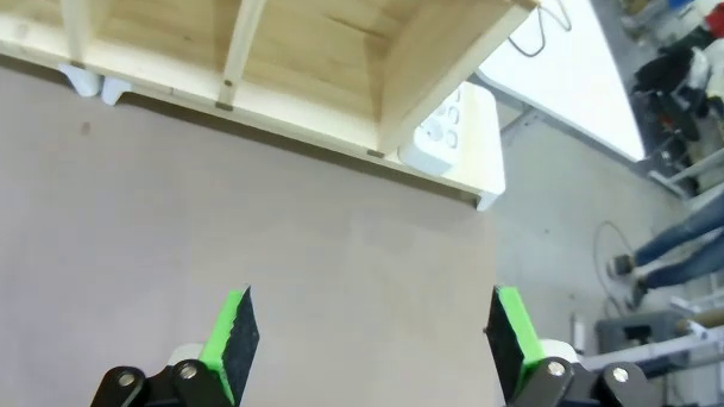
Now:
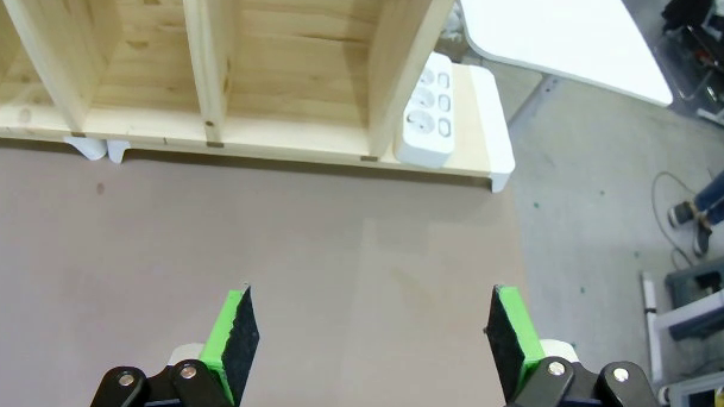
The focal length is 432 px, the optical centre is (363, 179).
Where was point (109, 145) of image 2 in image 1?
[107, 83]
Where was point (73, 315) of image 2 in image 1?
[34, 262]
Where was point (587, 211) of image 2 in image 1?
[531, 246]
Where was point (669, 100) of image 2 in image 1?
[640, 157]
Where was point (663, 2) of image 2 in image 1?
[638, 64]
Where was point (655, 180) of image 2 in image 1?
[598, 228]
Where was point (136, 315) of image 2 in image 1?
[105, 273]
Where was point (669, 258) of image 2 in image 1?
[602, 306]
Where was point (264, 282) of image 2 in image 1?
[249, 260]
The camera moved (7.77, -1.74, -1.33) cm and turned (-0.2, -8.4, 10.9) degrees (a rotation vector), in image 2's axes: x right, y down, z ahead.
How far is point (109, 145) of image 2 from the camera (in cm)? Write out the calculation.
In image 1: (107, 83)
Lens distortion: too large to triangulate
Depth by eye ≈ 50.2 cm
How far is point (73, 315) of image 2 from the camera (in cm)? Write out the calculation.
In image 1: (34, 262)
Lens distortion: too large to triangulate
Depth by eye ≈ 42.1 cm
